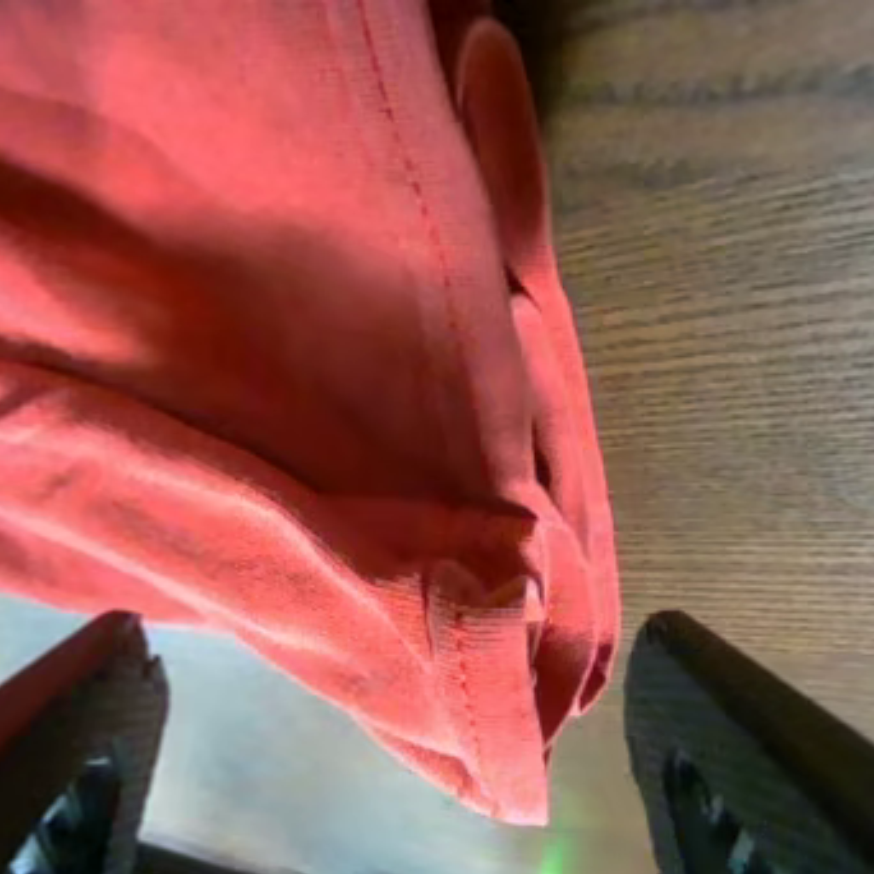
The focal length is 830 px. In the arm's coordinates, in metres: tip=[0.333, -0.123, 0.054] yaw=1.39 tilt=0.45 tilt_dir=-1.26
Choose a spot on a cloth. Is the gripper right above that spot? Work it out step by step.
Cloth: at (77, 323)
Going straight down, the gripper lands at: (508, 520)
Error right in the image ≈ -0.078 m
Error up in the image ≈ 0.019 m
Image right, in the arm's axes = (cos(yaw), sin(yaw)) = (cos(1.39), sin(1.39)) = (0.180, 0.984)
Image up, in the arm's axes = (-sin(yaw), cos(yaw)) = (-0.984, 0.180)
Move = error right × image right + error up × image up = -0.078 × (0.180, 0.984) + 0.019 × (-0.984, 0.180) = (-0.033, -0.073) m
Goal = tip + move = (0.333, -0.123) + (-0.033, -0.073) = (0.300, -0.196) m
Length of the move = √((-0.033)² + (-0.073)²) = 0.080 m
Lined up (within 0.02 m)? 0.080 ≥ 0.02, so no
